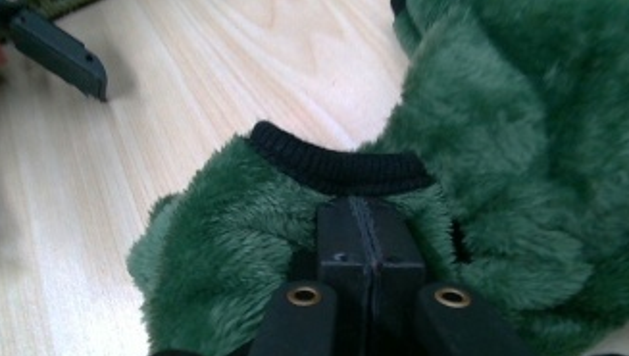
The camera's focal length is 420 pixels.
Guess how far the spot at (162, 101) is from the lens. 19.0 cm
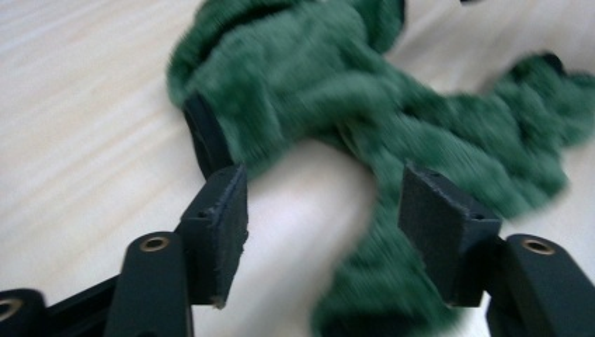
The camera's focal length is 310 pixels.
Guess how far the spot at (427, 179) is from the lens. 8.9 cm
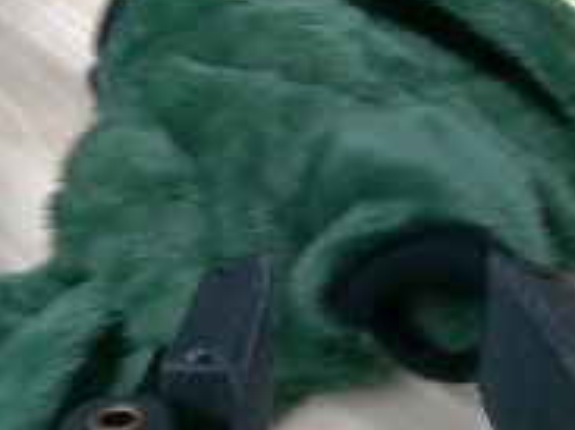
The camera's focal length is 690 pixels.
Guess how far the black cuff near (413, 296) is from the lens. 14.6 cm
